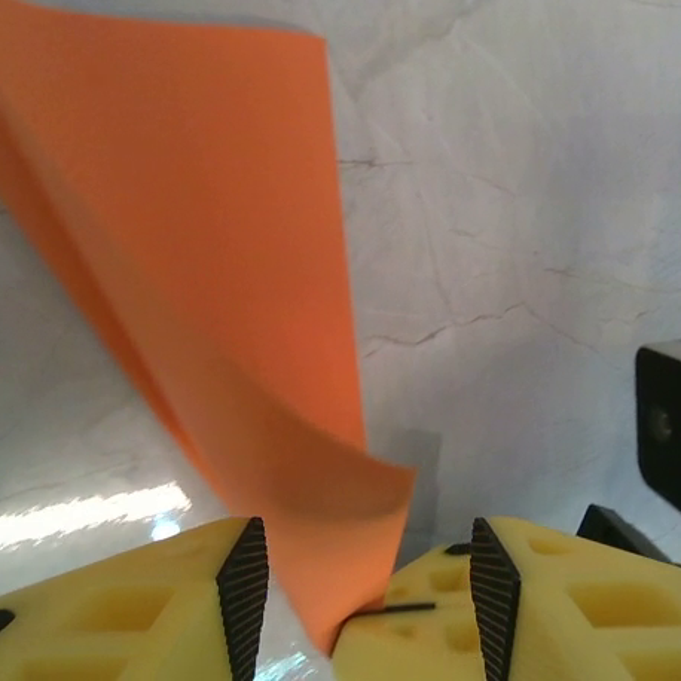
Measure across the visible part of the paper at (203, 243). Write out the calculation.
Actual size: about 6.4 cm
Edge pixels: (93, 323), (335, 150)
Size in pixels = sqrt((335 - 93)^2 + (323 - 150)^2) = 297 px
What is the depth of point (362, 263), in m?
0.15
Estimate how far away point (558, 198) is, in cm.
20.0
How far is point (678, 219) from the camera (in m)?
0.27
